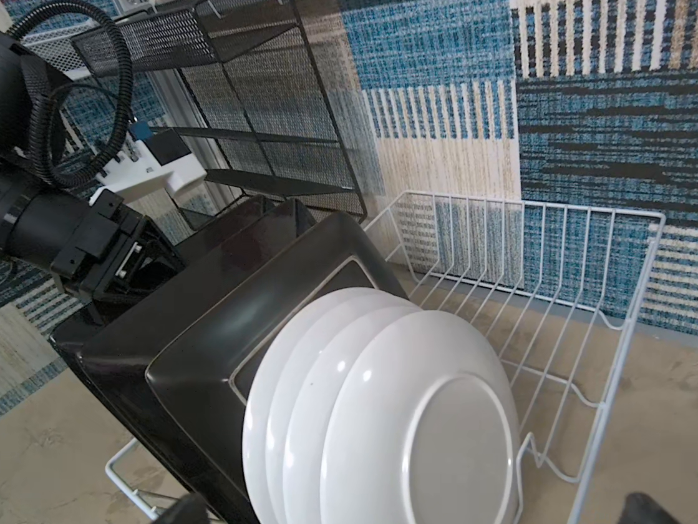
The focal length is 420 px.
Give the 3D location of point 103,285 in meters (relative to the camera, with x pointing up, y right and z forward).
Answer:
(-0.017, -0.174, 0.341)

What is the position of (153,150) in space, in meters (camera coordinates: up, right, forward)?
(0.087, -0.159, 0.390)

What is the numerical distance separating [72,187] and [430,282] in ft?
1.397

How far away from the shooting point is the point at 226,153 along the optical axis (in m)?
0.824

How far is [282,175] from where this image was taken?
2.459 ft

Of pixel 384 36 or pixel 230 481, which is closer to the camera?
pixel 230 481

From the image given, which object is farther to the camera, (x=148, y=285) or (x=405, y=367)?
(x=148, y=285)

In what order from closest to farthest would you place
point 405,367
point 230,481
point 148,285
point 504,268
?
1. point 405,367
2. point 230,481
3. point 148,285
4. point 504,268

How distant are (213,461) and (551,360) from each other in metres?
0.329

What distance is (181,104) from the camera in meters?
0.825

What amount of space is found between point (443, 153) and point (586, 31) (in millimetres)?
209

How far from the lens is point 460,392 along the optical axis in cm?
28.1

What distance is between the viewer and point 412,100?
0.528 meters

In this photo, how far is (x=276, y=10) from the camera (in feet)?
1.726

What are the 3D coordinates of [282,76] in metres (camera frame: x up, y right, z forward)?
(0.253, -0.089, 0.654)

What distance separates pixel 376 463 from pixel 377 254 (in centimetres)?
18.3

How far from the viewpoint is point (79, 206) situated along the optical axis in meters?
0.343

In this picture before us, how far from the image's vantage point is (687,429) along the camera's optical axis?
0.326m

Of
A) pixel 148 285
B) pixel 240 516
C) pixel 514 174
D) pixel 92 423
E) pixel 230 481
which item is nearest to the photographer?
pixel 230 481

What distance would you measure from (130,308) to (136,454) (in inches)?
10.96

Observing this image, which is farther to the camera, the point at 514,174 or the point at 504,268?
the point at 504,268

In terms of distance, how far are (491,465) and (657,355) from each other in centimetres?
24.9

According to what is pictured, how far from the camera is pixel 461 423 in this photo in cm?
27.5
